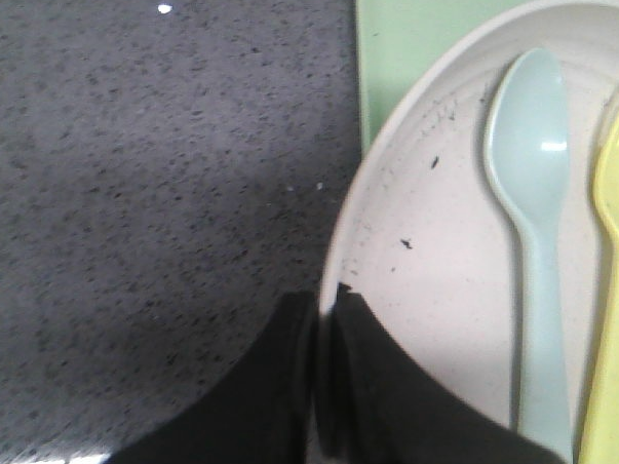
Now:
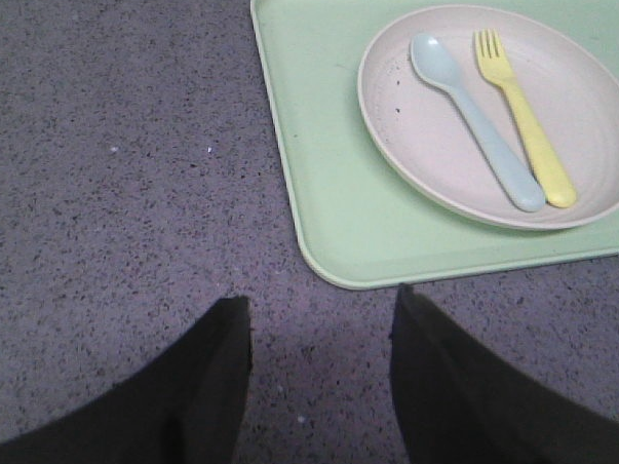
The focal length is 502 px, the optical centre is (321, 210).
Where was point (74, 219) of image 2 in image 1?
[109, 93]
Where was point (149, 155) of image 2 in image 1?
[201, 26]
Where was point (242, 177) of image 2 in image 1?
[306, 77]
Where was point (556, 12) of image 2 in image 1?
out of view
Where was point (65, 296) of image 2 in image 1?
[98, 187]
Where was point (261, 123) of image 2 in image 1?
[333, 11]
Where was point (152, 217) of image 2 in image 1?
[201, 108]
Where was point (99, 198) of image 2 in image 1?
[139, 72]
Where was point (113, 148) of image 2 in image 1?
[158, 8]
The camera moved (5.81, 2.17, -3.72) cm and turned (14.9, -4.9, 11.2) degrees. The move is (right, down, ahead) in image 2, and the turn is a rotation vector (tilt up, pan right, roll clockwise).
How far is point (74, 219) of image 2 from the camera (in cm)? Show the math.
Same point in image 1: (109, 93)
Lens distortion: small
Without the rotation = (109, 93) rotated by (-14.9, 4.9, -11.2) degrees = (156, 263)
Disparity in x = 156 − 74 = 82 px
Pixels from centre = 156 − 321 = -165 px
Depth = (focal length × move right − pixels from centre × move ahead) / disparity = (502 × 5.81 − (-165) × (-3.72)) / 82 = (2916.62 − 613.8) / 82 = 2302.82 / 82 = 28.1 cm
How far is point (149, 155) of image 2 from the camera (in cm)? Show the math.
Same point in image 1: (201, 26)
Lens distortion: small
Without the rotation = (201, 26) rotated by (-14.9, 4.9, -11.2) degrees = (232, 186)
Disparity in x = 232 − 149 = 83 px
Pixels from centre = 232 − 321 = -89 px
Depth = (focal length × move right − pixels from centre × move ahead) / disparity = (502 × 5.81 − (-89) × (-3.72)) / 83 = (2916.62 − 331.08) / 83 = 2585.54 / 83 = 31.2 cm
